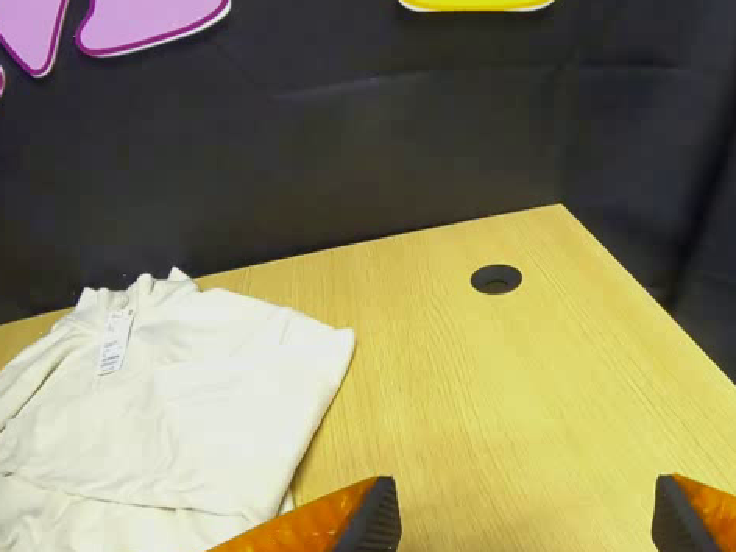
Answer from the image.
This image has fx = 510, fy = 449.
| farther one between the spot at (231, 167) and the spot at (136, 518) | spot at (231, 167) |
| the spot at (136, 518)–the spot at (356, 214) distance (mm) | 466 |
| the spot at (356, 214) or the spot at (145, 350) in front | spot at (145, 350) |
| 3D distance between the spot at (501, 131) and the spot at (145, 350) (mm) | 509 |
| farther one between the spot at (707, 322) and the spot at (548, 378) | spot at (707, 322) |
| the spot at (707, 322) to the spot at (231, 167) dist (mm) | 700 |
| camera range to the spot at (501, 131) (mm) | 561 |
